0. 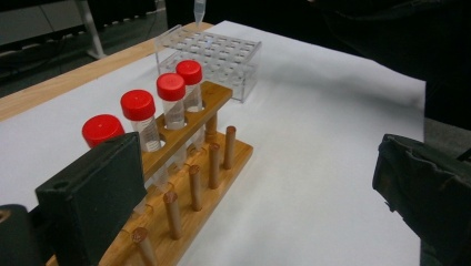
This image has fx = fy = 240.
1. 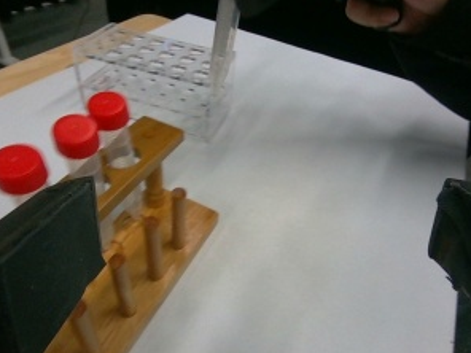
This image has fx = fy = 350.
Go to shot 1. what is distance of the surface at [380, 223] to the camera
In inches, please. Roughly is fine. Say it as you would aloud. Twelve inches.
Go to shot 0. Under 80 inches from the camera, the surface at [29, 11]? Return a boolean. True
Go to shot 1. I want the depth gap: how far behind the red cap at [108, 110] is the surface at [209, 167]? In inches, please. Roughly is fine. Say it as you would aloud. Seven inches.
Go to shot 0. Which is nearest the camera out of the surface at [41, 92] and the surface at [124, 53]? The surface at [41, 92].
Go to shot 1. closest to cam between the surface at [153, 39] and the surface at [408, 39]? The surface at [408, 39].
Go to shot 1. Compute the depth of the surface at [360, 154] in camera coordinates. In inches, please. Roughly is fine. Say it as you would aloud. Fifteen inches.
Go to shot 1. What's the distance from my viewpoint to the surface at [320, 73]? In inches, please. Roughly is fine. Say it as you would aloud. Twenty-one inches.
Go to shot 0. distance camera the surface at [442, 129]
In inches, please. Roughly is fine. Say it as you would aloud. Fifty-two inches.
